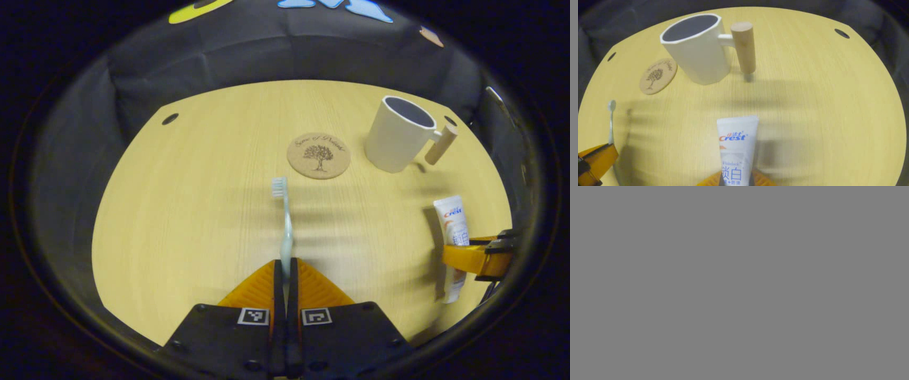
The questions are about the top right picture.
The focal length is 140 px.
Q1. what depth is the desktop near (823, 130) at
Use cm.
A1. about 15.0 centimeters

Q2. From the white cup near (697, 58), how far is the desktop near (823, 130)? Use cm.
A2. about 19.3 centimeters

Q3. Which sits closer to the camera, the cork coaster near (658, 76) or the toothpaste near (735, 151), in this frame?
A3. the toothpaste

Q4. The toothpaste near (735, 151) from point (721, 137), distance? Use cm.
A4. about 2.1 centimeters

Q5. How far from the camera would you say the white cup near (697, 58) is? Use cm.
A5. about 15.0 centimeters

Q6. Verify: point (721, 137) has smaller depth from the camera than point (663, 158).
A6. yes

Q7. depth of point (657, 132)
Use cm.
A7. about 16.4 centimeters

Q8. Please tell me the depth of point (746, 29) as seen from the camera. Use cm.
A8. about 11.5 centimeters

